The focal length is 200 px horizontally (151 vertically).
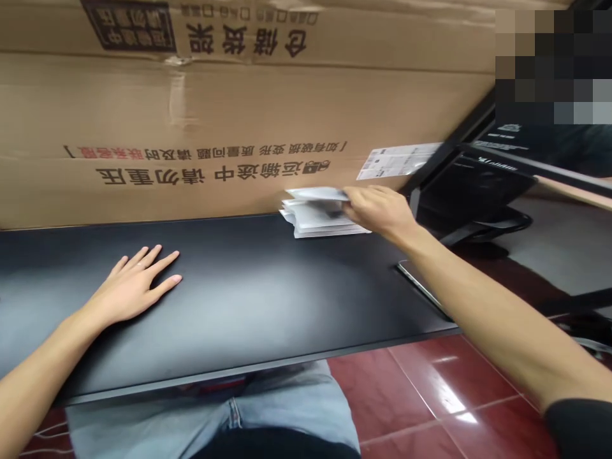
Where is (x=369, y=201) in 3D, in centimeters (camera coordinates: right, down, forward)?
(10.0, -6.4, 39.6)

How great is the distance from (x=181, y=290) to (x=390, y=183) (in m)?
0.61

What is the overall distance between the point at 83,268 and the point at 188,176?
0.45 m

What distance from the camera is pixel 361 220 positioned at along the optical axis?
1.383 ft

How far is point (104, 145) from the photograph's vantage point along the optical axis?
0.24 meters

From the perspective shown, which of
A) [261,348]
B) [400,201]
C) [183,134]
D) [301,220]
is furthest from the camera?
[301,220]

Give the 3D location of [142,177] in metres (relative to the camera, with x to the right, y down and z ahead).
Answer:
(-0.296, -0.128, 0.305)

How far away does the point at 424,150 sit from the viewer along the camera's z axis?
0.57 m

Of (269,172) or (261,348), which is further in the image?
(269,172)

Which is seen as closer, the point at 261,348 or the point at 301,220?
the point at 261,348

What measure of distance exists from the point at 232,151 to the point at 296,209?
0.709ft

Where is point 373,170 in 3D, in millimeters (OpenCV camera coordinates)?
(151, -188, 559)

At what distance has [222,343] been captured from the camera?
28.7 cm

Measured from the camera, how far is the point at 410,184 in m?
0.64

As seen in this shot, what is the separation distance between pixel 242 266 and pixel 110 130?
383 millimetres

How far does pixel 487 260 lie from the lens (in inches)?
99.10

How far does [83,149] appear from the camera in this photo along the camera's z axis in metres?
0.23

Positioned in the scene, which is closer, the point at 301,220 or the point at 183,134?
the point at 183,134

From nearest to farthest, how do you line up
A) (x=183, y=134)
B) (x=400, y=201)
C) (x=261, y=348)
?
(x=183, y=134) < (x=261, y=348) < (x=400, y=201)

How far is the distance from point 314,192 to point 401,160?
0.26 m

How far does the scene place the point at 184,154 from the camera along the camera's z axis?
29.7cm

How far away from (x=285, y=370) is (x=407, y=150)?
0.66 metres

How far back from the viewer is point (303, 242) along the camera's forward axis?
0.55 meters
